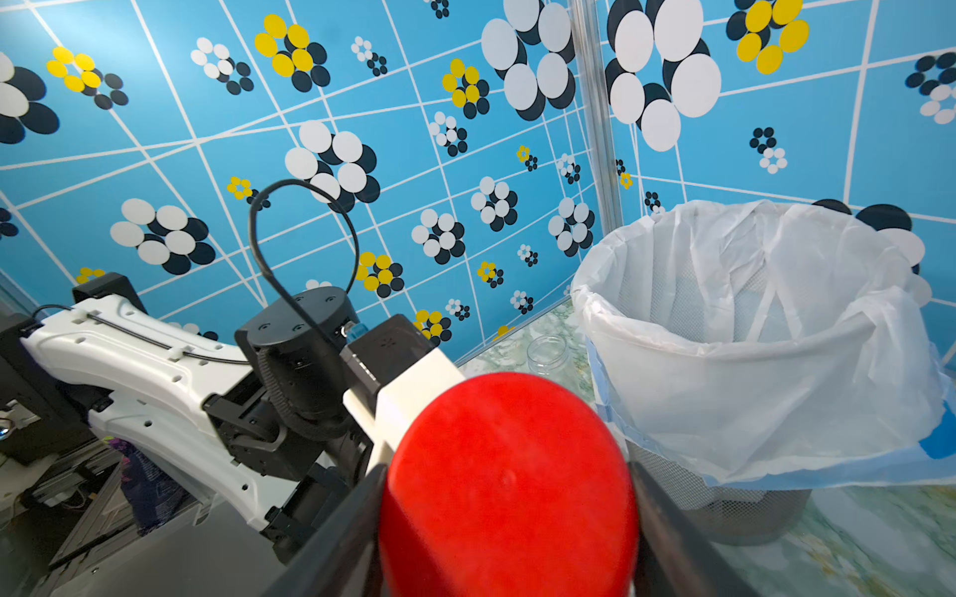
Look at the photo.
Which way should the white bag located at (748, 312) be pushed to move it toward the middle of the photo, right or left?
Left
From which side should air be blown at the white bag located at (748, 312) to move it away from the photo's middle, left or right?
Left
